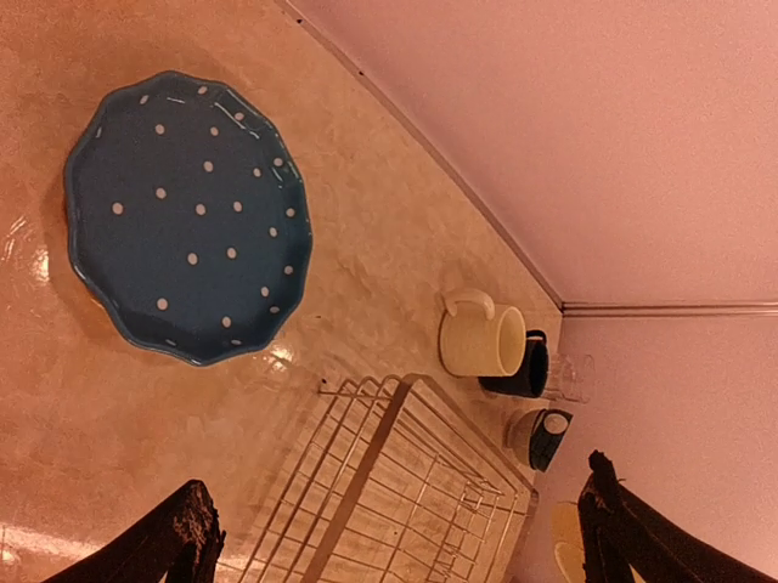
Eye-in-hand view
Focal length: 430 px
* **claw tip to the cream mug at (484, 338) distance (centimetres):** 43.8
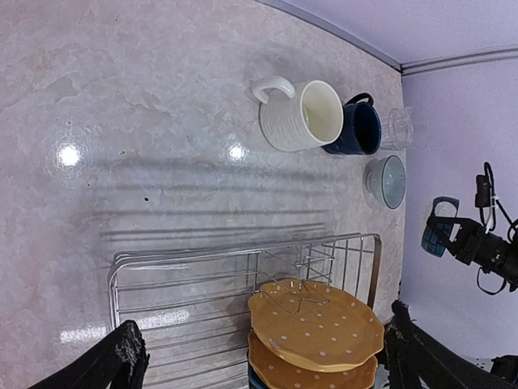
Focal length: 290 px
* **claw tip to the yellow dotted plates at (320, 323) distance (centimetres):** 31.2
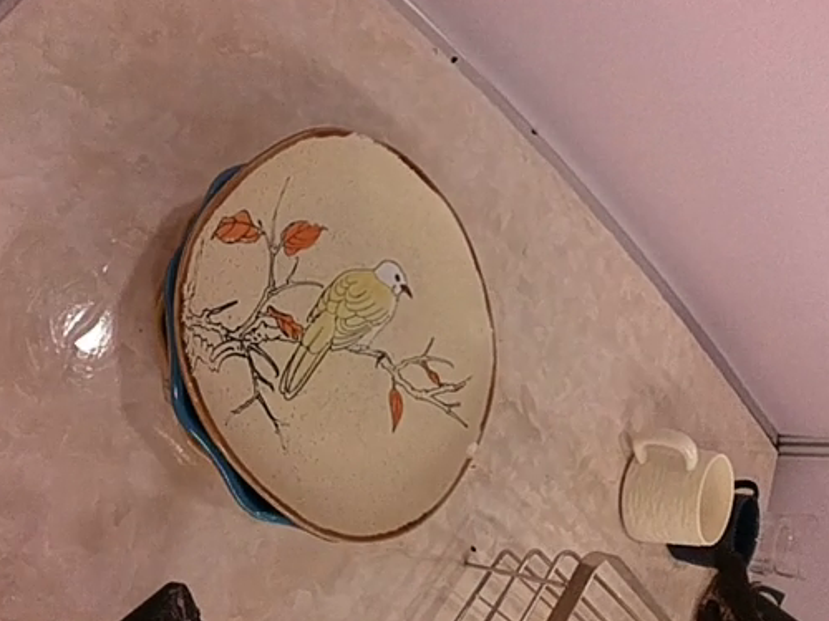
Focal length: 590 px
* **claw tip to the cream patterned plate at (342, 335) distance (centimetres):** 19.8
